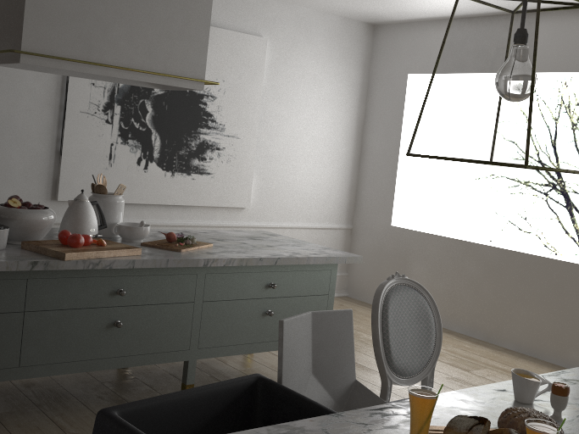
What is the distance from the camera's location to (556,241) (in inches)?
218

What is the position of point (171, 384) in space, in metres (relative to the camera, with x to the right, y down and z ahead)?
(-0.59, 0.84, 3.84)

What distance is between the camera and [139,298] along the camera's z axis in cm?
328

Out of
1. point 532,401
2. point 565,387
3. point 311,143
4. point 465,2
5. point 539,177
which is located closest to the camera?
point 465,2

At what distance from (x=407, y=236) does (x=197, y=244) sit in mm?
2842

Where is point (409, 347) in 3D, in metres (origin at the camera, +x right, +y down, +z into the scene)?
(0.44, 0.47, 2.79)

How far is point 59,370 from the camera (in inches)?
122

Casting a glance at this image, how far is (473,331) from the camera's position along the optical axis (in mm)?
5609

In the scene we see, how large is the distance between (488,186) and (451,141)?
15.1ft

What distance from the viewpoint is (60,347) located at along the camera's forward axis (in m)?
3.08

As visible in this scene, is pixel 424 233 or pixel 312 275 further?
pixel 424 233

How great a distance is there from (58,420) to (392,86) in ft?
13.3

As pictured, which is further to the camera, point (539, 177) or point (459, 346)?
point (539, 177)

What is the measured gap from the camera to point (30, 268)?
9.38 feet

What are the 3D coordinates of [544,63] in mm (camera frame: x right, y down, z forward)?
(1767, -1066, 5170)

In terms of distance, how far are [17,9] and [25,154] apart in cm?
176

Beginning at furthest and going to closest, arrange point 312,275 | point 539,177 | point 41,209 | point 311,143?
point 311,143
point 539,177
point 312,275
point 41,209

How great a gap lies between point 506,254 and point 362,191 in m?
1.54

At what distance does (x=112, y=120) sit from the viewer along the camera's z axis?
16.5ft

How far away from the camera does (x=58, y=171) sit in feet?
16.0

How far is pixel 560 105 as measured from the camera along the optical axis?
552 cm

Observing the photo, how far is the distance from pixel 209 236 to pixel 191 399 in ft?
7.05

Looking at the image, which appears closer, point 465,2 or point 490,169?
point 465,2
